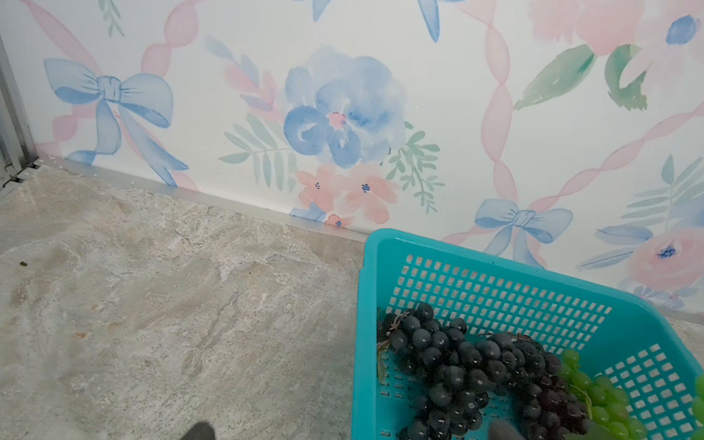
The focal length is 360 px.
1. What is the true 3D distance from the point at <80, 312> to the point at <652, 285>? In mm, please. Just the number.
801
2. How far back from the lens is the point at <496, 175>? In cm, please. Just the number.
48.7
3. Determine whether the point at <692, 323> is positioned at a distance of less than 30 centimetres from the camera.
no
